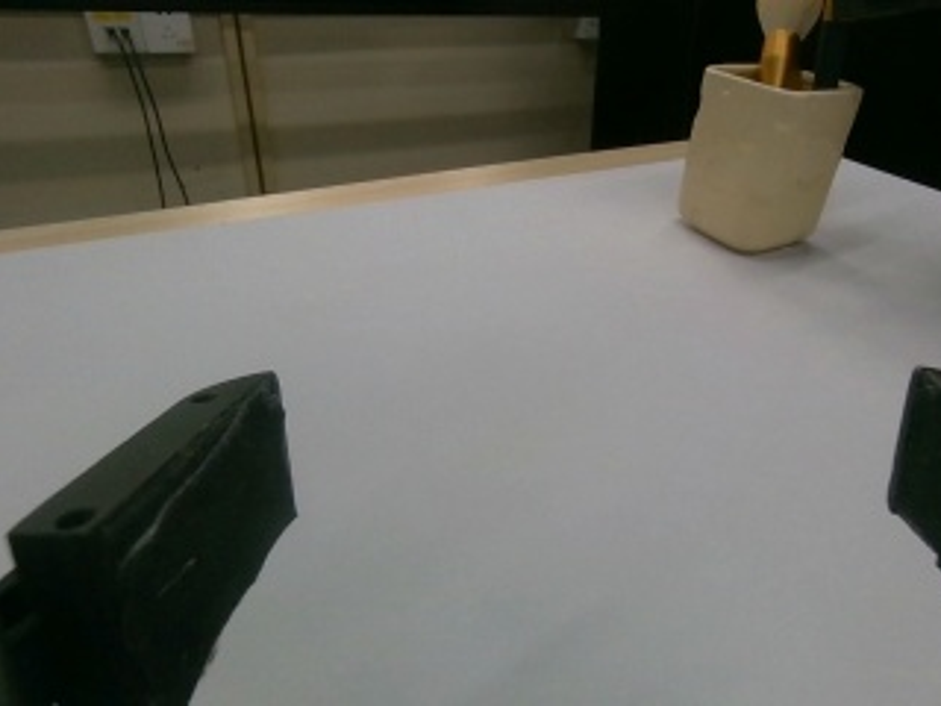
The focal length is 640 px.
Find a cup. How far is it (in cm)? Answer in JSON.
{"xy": [771, 130], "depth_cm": 39.2}
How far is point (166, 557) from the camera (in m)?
0.064
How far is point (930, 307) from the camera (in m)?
0.400
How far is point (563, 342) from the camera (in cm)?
33.2
